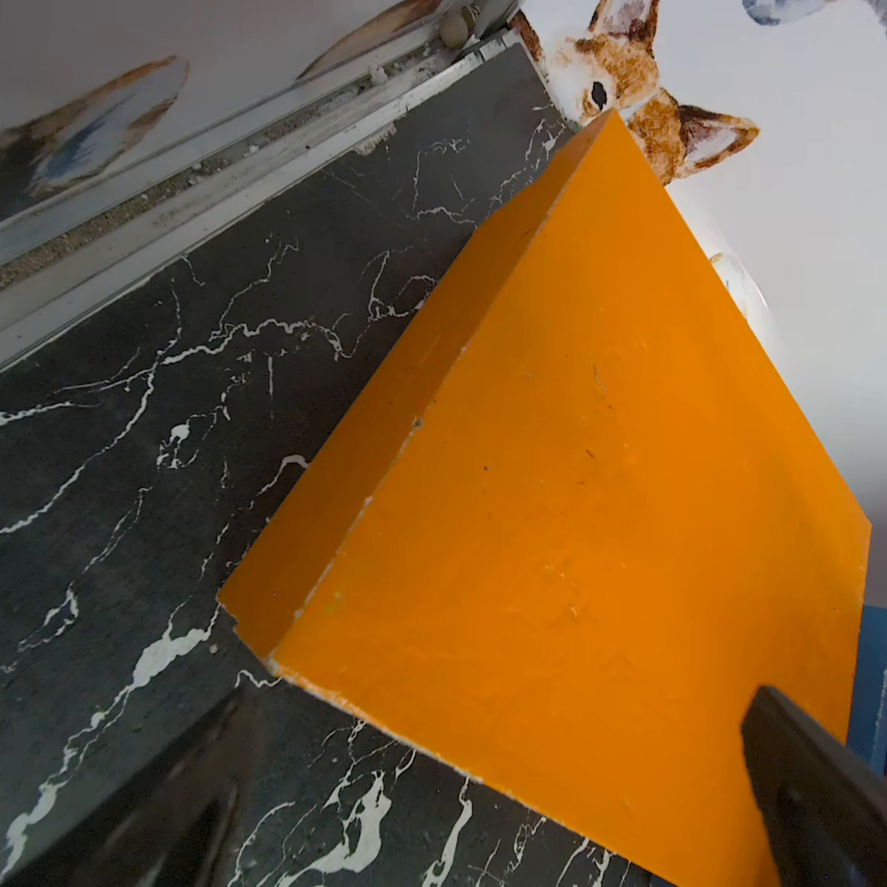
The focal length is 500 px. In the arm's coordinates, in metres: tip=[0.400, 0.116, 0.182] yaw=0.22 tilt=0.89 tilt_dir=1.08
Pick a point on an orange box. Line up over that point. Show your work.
Orange box: pixel (564, 543)
Going straight down, the gripper lands at: (381, 653)
Error right in the image: about 0.070 m
Error up in the image: about 0.026 m
Image right, in the arm's axes = (cos(yaw), sin(yaw)) = (cos(0.22), sin(0.22)) = (0.976, 0.218)
Image up, in the arm's axes = (-sin(yaw), cos(yaw)) = (-0.218, 0.976)
Move = error right * image right + error up * image up = 0.070 * (0.976, 0.218) + 0.026 * (-0.218, 0.976) = (0.063, 0.041) m
Target = tip + move = (0.400, 0.116) + (0.063, 0.041) = (0.463, 0.157) m
Distance to move = sqrt(0.063^2 + 0.041^2) = 0.075 m
Lined up already (within 0.02 m)? 0.075 >= 0.02, so no
